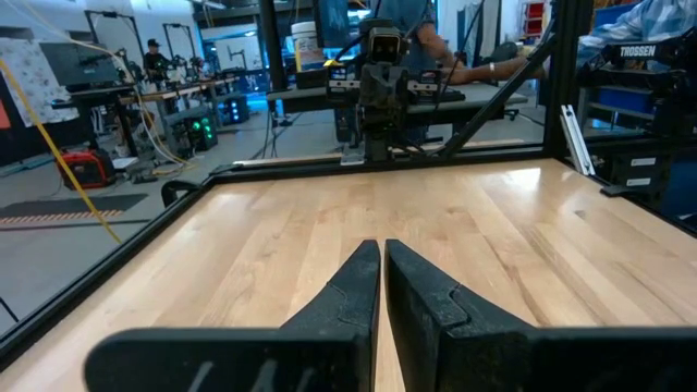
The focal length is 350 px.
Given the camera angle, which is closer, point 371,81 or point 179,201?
point 371,81

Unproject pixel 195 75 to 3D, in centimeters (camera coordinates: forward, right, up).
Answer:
(471.9, -209.7, 167.1)

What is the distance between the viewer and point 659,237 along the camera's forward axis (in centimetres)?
41.4

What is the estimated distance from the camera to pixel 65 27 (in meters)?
3.819

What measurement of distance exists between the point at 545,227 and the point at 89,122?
4592 millimetres

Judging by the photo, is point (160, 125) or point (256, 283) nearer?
point (256, 283)

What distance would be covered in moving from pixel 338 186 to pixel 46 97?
4.404 metres

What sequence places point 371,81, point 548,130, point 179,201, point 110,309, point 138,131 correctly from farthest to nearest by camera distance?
point 138,131
point 548,130
point 179,201
point 371,81
point 110,309

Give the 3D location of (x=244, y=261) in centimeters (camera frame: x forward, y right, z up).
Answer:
(45.7, -13.9, -8.0)

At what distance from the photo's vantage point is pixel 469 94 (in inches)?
47.29

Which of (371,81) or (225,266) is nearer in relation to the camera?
(225,266)

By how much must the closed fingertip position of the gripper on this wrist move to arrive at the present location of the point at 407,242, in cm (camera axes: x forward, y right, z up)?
(35.5, 6.4, -3.7)

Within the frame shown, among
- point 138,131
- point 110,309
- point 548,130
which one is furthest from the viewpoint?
point 138,131

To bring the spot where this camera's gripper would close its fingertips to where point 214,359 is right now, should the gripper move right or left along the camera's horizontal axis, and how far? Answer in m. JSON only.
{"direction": "left", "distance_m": 0.024}

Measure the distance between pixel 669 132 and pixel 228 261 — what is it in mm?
870

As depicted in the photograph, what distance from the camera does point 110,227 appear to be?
9.270 ft

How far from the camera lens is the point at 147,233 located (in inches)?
21.33

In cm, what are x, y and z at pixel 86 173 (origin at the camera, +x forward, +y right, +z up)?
(375.9, -285.0, 28.2)

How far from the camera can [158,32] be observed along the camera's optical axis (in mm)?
4652

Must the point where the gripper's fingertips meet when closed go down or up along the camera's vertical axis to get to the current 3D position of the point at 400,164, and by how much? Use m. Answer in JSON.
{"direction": "up", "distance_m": 0.092}

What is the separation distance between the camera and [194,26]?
4.933 meters

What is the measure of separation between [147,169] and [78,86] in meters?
1.050

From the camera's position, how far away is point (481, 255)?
0.419 m

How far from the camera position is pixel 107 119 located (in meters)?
4.152

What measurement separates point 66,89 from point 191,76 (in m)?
1.423

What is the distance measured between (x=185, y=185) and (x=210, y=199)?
63mm

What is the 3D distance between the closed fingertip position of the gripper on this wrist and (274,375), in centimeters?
7.6
